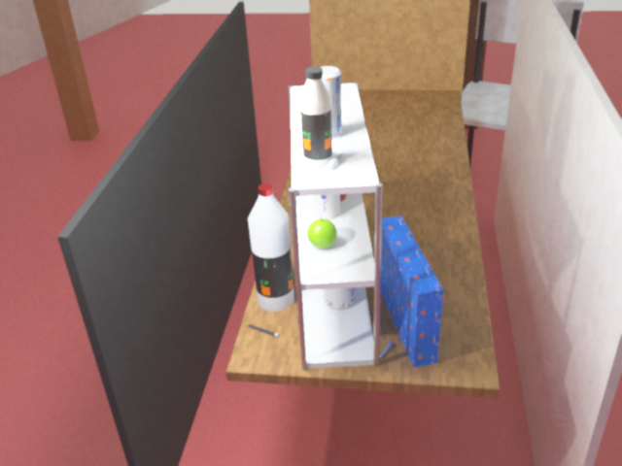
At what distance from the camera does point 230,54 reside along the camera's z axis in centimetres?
239.0

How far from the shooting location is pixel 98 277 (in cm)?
140.1

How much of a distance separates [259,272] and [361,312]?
0.25 meters

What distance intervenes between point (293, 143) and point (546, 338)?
3.145 ft

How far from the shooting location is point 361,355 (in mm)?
1427

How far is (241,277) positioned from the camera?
2.68m

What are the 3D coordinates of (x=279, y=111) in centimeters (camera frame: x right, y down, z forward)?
(-18.9, -72.9, 403.8)

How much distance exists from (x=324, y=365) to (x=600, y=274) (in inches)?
23.34

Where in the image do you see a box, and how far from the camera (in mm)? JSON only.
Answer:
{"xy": [410, 292], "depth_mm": 1352}

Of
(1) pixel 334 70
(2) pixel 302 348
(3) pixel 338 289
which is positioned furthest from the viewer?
(3) pixel 338 289

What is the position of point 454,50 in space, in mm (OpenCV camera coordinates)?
(538, -684, 2535)

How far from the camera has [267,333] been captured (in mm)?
1514

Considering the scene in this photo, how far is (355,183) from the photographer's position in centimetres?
118.7

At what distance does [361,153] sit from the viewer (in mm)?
1277

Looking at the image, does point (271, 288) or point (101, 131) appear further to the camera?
point (101, 131)

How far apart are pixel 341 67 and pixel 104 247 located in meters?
1.49

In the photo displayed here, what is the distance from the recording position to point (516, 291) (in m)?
2.32

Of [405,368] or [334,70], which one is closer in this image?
[334,70]
